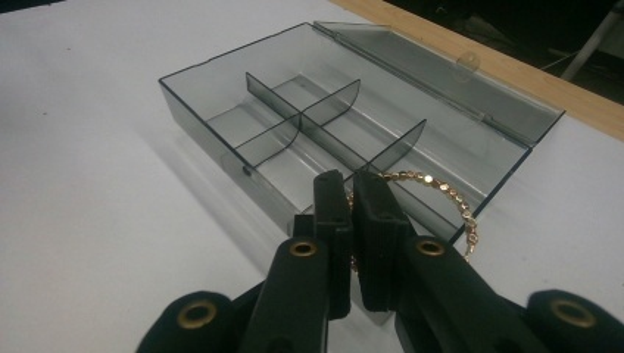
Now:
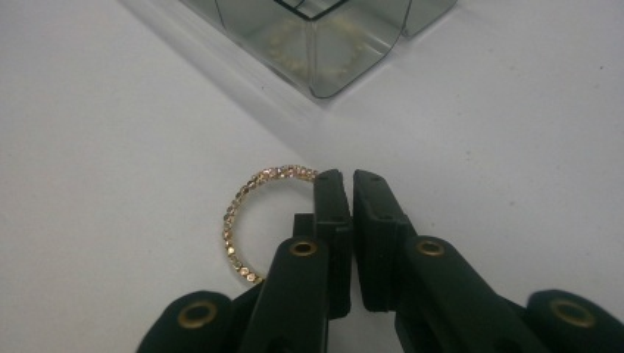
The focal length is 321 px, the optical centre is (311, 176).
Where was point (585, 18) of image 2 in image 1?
[598, 222]
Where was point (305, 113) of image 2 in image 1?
[365, 333]
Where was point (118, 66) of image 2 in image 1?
[184, 264]
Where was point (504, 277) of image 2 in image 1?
out of view
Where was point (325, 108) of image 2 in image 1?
[383, 326]
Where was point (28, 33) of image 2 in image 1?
[99, 216]
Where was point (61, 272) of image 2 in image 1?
out of view
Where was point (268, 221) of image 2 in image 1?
out of view
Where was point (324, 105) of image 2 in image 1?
[382, 322]
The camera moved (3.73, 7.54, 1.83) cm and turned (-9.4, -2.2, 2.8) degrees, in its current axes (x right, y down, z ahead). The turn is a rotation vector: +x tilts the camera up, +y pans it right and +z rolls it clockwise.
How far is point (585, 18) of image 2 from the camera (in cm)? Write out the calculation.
Same point in image 1: (598, 222)
Lens distortion: small
Corrected for the turn = (598, 222) rotated by (9.4, 2.2, -2.8) degrees = (620, 155)
Disparity in y = 155 − 18 = 137 px
Pixels from centre = 155 − 176 = -21 px
Depth = (focal length × move down − pixels from centre × move ahead) ÷ disparity = (321 × 7.54 − (-21) × 1.83) ÷ 137 = (2420.34 − (-38.43)) ÷ 137 = 2458.77 ÷ 137 = 17.9 cm
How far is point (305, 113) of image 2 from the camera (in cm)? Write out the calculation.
Same point in image 1: (365, 333)
Lens distortion: small
Corrected for the turn = (365, 333) rotated by (9.4, 2.2, -2.8) degrees = (380, 270)
Disparity in y = 270 − 113 = 157 px
Pixels from centre = 270 − 176 = 94 px
Depth = (focal length × move down − pixels from centre × move ahead) ÷ disparity = (321 × 7.54 − 94 × 1.83) ÷ 157 = (2420.34 − 172.02) ÷ 157 = 2248.32 ÷ 157 = 14.3 cm
